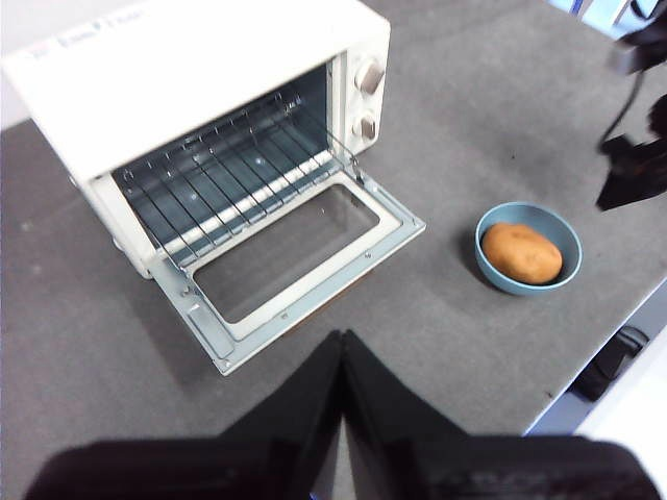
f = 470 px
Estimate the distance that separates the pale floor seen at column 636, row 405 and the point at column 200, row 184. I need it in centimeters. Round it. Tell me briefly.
Straight line: 56 centimeters.
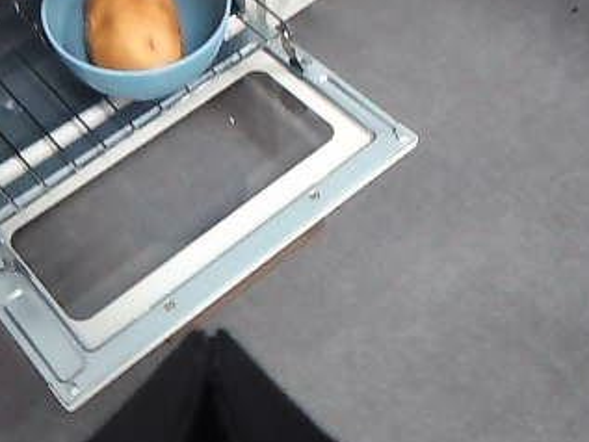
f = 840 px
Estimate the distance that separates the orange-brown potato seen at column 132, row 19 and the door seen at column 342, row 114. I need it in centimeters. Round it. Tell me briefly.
Straight line: 16 centimeters.
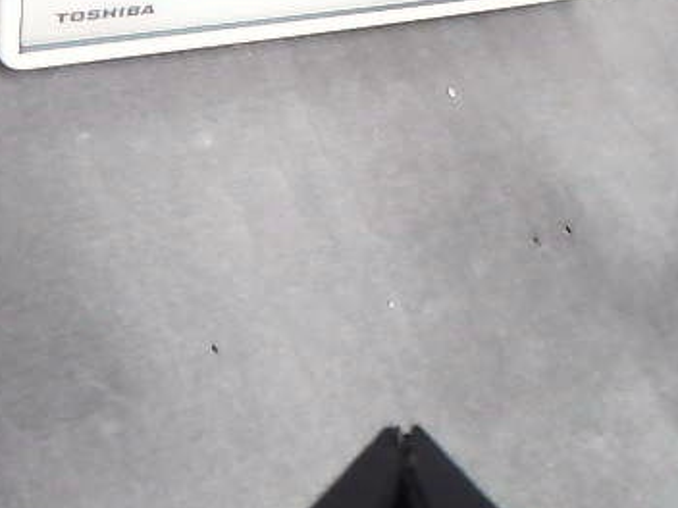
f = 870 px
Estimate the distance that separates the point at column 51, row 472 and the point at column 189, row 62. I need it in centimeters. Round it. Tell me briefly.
Straight line: 21 centimeters.
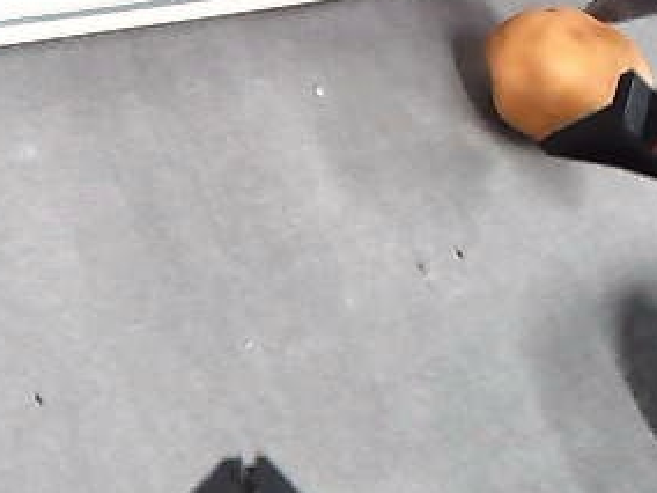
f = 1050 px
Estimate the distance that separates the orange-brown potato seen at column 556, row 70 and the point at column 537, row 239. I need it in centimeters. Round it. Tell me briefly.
Straight line: 8 centimeters.
